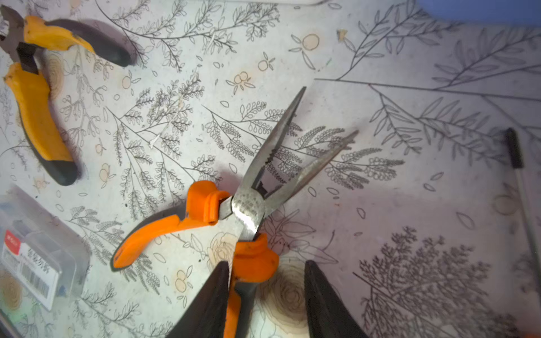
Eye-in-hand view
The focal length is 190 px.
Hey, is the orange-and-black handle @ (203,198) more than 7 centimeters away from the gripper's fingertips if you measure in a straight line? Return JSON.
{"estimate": false}
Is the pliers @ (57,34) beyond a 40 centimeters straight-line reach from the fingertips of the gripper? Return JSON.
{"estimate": false}
